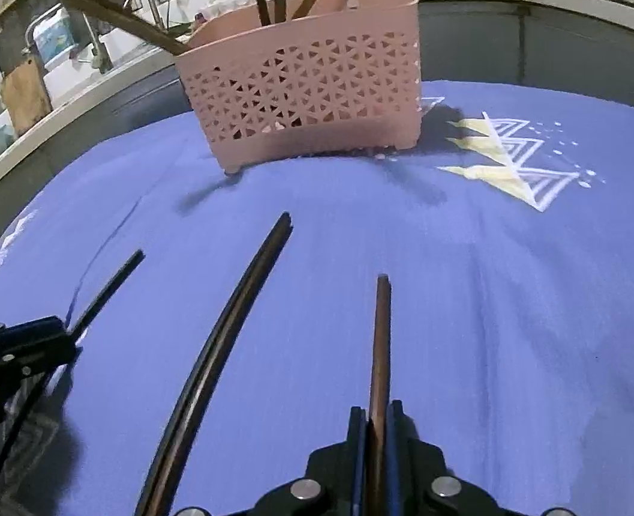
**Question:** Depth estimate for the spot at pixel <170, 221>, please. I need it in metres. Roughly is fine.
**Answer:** The depth is 0.25 metres.

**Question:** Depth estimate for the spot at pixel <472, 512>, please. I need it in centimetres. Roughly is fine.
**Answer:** The depth is 6 centimetres.

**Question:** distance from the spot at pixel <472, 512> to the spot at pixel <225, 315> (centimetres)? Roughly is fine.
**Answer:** Best guess: 14 centimetres.

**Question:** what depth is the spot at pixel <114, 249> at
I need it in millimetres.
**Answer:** I'd estimate 254 millimetres.

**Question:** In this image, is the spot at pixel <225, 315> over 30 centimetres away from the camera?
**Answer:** no

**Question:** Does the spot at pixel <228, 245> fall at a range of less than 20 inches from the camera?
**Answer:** yes

